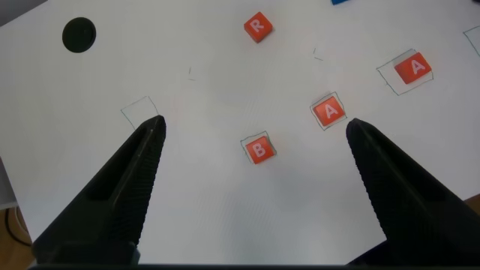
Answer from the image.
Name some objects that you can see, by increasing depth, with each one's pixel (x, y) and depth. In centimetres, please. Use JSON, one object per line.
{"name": "red letter cube", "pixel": [329, 110], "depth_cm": 32.4}
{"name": "red letter cube", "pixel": [415, 67], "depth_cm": 32.6}
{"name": "red letter cube", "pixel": [260, 149], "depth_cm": 33.1}
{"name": "red letter cube", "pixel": [258, 27], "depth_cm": 34.0}
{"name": "dark green round disc", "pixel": [79, 34], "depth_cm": 38.6}

